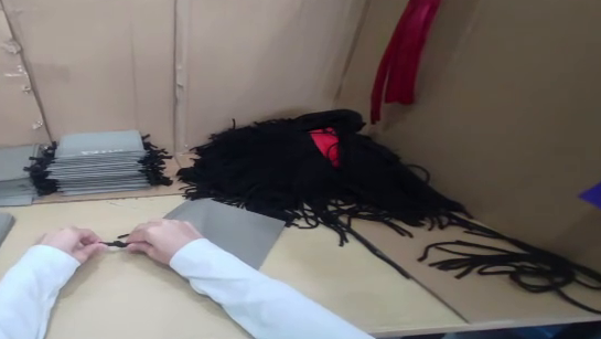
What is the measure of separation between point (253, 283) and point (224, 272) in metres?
0.030

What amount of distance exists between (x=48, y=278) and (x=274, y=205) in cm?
36.7

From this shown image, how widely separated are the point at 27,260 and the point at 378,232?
0.458m

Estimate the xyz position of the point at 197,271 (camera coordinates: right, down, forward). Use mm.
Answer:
(-95, 141, 355)

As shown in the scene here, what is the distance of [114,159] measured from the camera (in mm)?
571

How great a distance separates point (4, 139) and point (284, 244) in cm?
59.4

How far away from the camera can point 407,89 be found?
685 millimetres

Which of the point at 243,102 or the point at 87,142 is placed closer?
the point at 87,142

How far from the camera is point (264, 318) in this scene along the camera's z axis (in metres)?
0.327

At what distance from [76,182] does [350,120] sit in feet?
1.575

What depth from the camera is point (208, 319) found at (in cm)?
33.5

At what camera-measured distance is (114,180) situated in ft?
1.900

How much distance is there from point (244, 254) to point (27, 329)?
284 mm

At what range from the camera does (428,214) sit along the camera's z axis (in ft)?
2.054

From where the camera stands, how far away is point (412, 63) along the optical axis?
2.154ft

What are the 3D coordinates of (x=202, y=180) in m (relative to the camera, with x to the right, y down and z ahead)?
(-0.164, 0.021, 0.649)

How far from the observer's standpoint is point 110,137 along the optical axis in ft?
2.209

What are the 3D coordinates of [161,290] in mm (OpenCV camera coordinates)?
(-138, 179, 359)

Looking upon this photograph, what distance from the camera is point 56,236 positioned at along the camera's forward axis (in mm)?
318
